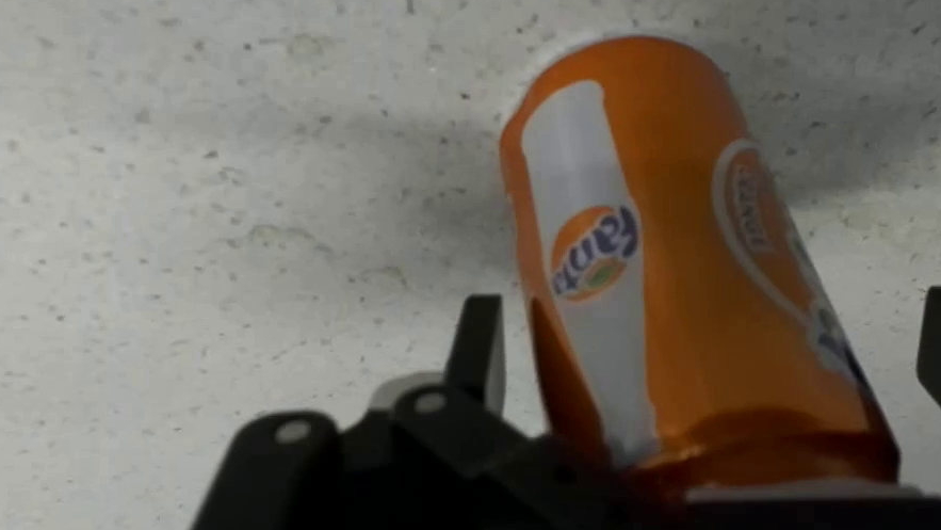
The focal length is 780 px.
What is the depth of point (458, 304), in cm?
24.0
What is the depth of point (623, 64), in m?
0.16
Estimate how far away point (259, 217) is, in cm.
19.7
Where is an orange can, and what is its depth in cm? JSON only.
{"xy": [702, 386], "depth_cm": 12.2}
